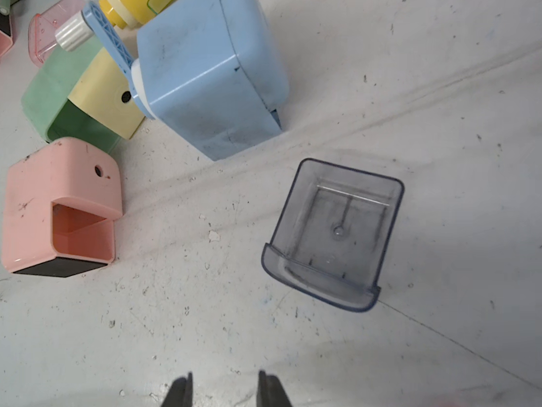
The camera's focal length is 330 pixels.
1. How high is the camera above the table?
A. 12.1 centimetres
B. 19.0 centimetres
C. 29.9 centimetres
B. 19.0 centimetres
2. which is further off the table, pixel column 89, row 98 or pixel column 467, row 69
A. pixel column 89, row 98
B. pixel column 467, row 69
A. pixel column 89, row 98
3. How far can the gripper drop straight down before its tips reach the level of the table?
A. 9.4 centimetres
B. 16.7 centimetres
A. 9.4 centimetres
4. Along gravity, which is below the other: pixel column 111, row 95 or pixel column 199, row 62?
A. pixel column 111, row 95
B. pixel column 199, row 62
A. pixel column 111, row 95
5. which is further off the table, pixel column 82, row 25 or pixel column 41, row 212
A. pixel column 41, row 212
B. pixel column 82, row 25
B. pixel column 82, row 25
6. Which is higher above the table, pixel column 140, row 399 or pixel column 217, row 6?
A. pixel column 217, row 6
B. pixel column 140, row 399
A. pixel column 217, row 6
